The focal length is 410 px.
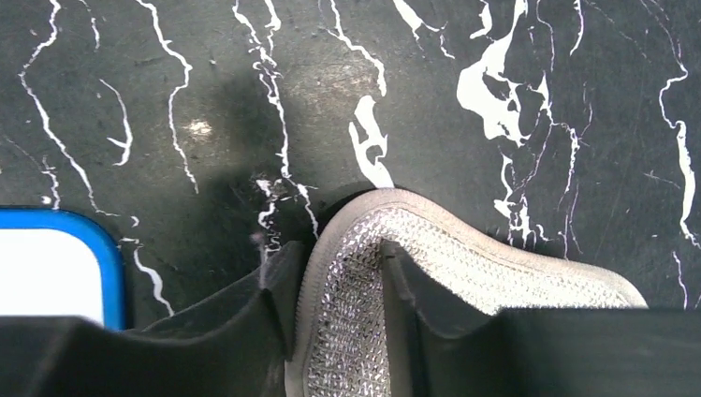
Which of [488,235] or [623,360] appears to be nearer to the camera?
[623,360]

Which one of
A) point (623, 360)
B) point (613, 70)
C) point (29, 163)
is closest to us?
point (623, 360)

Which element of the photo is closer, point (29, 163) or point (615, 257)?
point (29, 163)

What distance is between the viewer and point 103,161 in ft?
0.443

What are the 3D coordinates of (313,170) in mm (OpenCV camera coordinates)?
(-13, -10, 150)

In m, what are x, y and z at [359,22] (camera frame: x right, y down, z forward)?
(0.003, -0.063, 0.145)

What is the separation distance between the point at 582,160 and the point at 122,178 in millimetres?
182

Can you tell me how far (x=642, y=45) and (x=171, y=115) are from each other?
19.3 cm

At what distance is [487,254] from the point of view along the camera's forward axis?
0.159 metres

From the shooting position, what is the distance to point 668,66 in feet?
0.575

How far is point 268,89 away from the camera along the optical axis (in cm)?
14.2

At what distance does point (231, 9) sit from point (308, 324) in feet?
0.356

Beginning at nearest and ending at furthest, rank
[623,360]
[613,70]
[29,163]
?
[623,360], [29,163], [613,70]

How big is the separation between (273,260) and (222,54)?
0.072 metres

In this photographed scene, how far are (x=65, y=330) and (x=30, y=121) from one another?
5.01 inches

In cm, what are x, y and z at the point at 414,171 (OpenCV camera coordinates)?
(2.5, -1.0, 15.8)

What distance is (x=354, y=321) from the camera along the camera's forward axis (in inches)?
5.66

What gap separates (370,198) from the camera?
15.3cm

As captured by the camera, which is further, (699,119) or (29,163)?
(699,119)

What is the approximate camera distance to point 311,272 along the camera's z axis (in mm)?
140

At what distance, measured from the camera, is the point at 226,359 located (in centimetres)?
6.4

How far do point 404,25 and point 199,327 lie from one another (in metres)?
0.125

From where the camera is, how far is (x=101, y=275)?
0.451 ft
